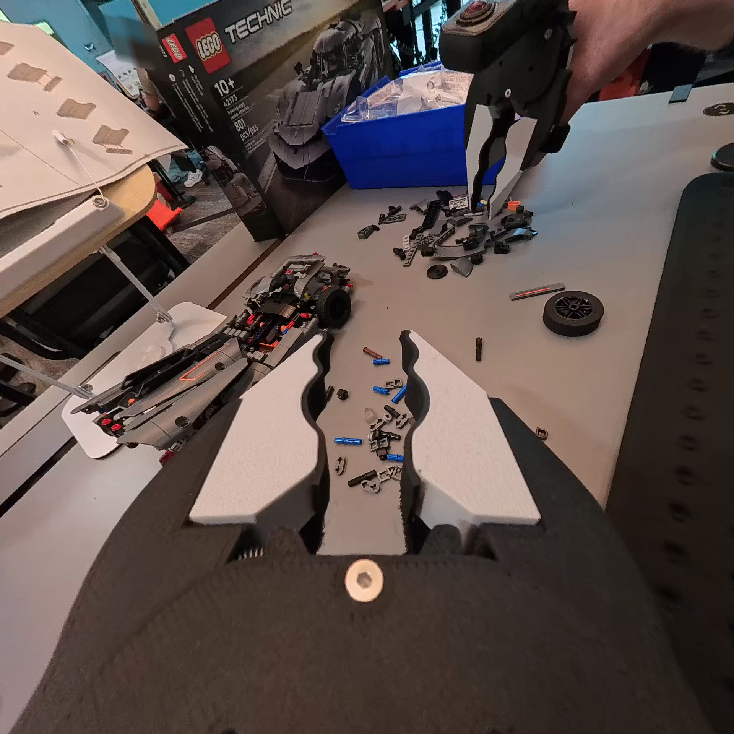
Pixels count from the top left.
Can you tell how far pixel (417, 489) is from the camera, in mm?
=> It's 70 mm away.
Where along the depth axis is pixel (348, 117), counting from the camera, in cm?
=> 46.6 cm, roughly.
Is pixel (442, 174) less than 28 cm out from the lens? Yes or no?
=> No.
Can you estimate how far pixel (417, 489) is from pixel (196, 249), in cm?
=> 295.4 cm or so.
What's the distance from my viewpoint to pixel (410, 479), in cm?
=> I'd estimate 7.3 cm.
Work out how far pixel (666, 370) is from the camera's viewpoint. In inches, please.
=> It's about 8.2 in away.
